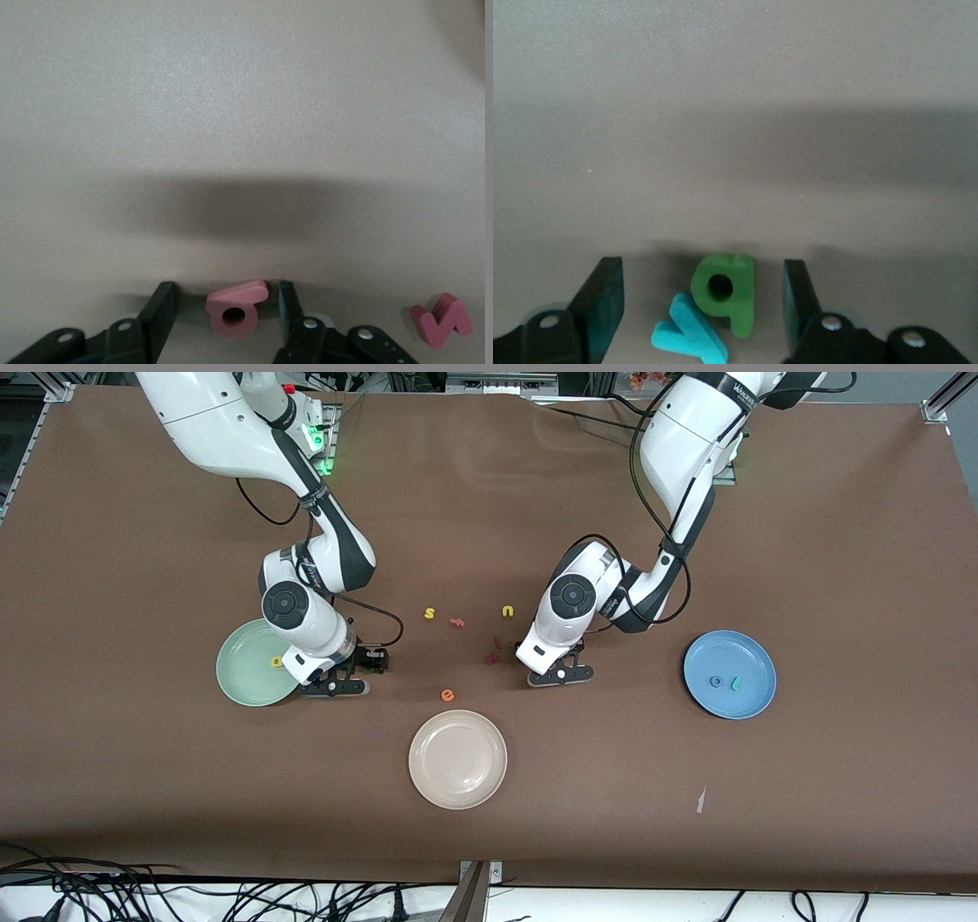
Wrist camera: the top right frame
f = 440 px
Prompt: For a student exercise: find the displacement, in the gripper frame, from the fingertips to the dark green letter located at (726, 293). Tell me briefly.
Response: The fingertips need to go 0.8 centimeters right, 1.2 centimeters down and 1.4 centimeters forward.

